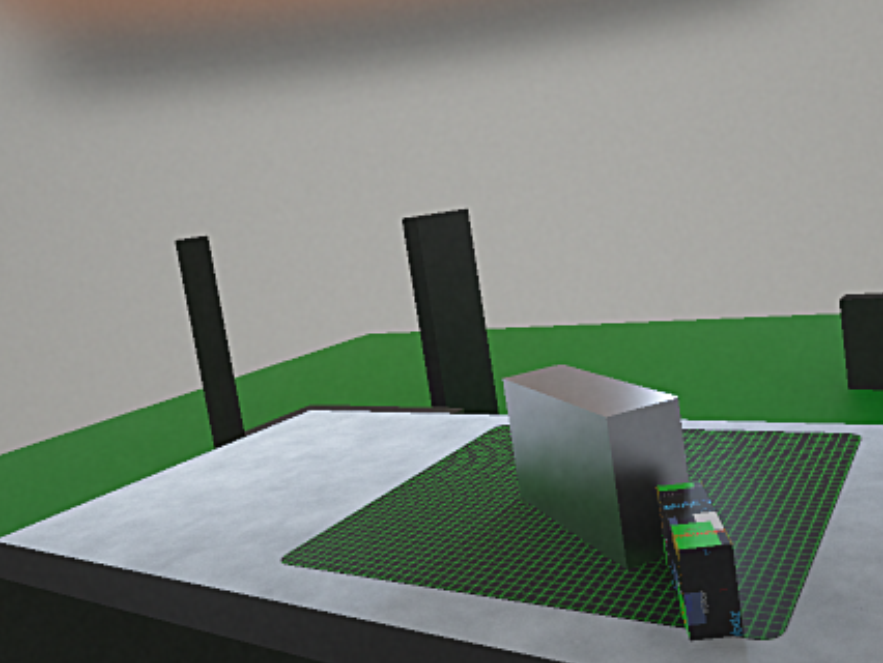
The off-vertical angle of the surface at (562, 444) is 0 degrees.
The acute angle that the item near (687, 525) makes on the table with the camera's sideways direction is 82 degrees.
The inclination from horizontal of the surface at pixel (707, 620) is 90 degrees.
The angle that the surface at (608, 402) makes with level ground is 0 degrees.
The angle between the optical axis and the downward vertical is 81 degrees.
